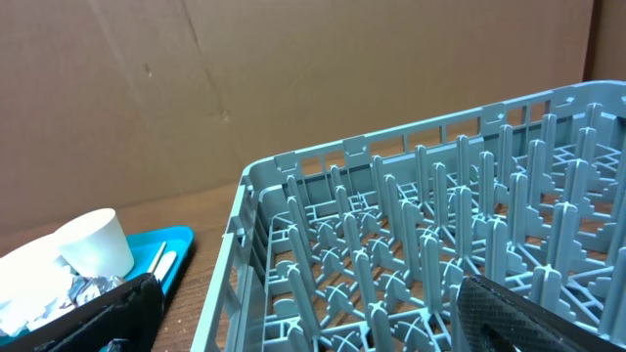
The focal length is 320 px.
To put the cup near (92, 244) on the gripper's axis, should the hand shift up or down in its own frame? Down
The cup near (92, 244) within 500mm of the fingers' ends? Yes
